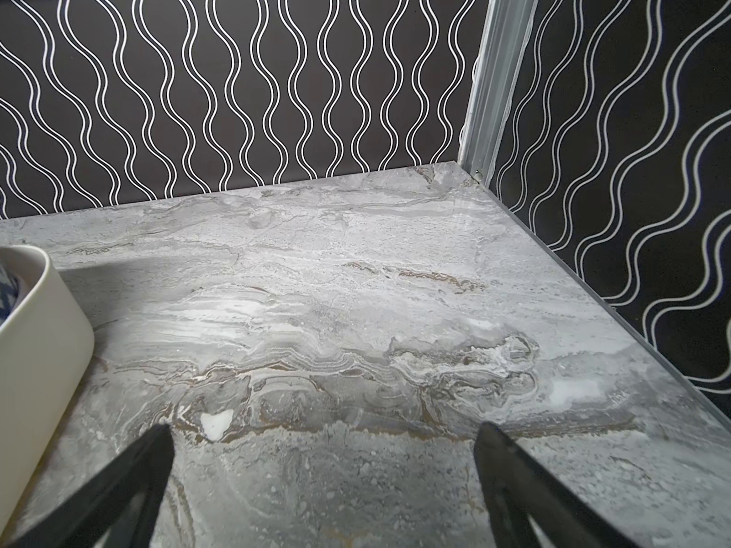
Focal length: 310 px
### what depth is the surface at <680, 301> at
Estimated at 27.7 cm.

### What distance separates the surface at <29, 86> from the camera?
Estimated at 31.3 cm.

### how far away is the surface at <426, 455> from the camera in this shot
Somewhere near 18.4 cm.

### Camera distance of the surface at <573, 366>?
Estimated at 23.0 cm.

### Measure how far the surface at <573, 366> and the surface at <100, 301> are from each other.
It's about 38.4 cm.

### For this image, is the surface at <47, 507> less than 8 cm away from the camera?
No

